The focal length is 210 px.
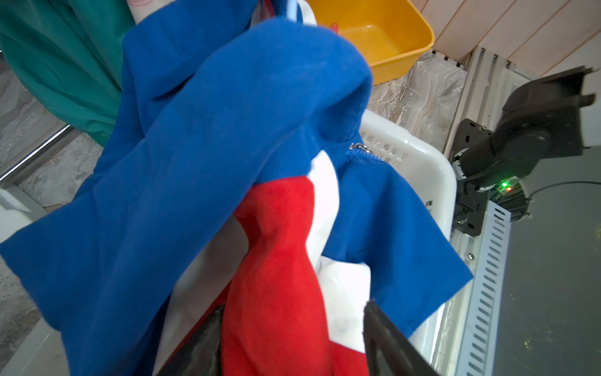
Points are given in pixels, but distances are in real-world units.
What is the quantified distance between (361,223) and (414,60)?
0.34m

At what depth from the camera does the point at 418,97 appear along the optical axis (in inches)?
15.36

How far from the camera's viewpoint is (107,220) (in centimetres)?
10.0

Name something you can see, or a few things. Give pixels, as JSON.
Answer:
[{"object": "blue jacket", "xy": [211, 146]}]

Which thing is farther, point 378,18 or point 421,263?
point 378,18

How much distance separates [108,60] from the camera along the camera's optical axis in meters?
0.17

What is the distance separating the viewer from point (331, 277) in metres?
0.13

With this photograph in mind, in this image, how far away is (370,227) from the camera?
16.6 centimetres

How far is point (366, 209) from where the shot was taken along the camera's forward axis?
16.5 centimetres

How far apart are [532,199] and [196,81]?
504 millimetres

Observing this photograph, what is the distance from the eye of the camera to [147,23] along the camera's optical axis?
4.99 inches

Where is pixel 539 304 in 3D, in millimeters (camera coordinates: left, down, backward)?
(-340, 146, -292)

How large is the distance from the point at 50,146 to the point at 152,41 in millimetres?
289

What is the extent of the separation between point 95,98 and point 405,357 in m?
0.34

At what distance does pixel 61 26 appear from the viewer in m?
0.16

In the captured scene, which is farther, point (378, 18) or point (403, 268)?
point (378, 18)

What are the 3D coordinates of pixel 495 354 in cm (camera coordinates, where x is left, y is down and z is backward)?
(-25.4, 19.2, -26.5)

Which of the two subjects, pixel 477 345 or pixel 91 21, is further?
pixel 477 345
